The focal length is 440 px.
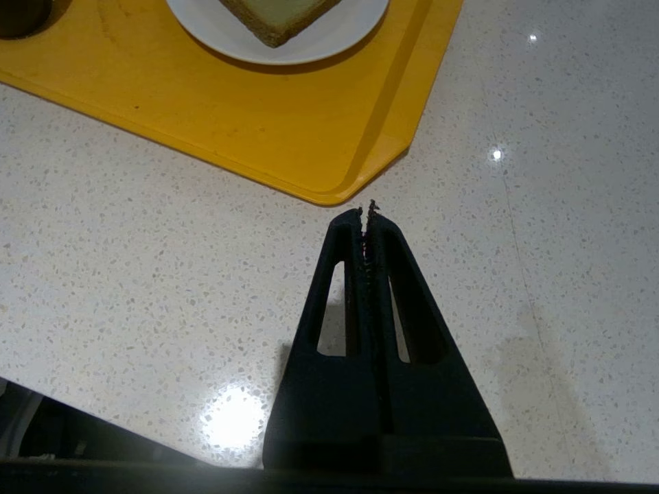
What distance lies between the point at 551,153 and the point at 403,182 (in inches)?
5.26

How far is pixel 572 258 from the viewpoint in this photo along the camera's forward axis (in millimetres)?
360

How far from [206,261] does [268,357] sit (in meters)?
0.09

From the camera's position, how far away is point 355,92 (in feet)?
1.24

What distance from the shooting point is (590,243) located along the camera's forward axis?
364mm

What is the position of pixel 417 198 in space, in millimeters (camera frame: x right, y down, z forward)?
(70, -39, 359)

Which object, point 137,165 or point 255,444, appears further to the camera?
point 137,165

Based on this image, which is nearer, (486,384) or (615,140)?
(486,384)

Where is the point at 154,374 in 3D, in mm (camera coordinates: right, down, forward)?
(-122, 88, 302)

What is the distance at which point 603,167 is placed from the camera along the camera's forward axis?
38.4cm

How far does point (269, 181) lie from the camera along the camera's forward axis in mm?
342

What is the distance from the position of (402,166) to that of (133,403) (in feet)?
0.88

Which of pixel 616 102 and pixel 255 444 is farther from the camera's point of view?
pixel 616 102

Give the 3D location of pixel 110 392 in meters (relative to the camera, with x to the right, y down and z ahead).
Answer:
(-0.150, 0.099, 0.296)

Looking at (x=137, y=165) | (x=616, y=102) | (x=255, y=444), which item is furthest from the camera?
(x=616, y=102)

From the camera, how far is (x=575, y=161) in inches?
15.07

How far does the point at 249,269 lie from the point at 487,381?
19.3 cm

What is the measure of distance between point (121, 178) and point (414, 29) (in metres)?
0.28

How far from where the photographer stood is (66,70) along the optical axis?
35.9 centimetres

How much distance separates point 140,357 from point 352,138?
23.1cm

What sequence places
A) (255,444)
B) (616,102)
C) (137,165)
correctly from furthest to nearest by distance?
(616,102), (137,165), (255,444)

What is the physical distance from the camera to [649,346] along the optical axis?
1.139ft

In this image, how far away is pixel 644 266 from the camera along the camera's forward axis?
36.4cm
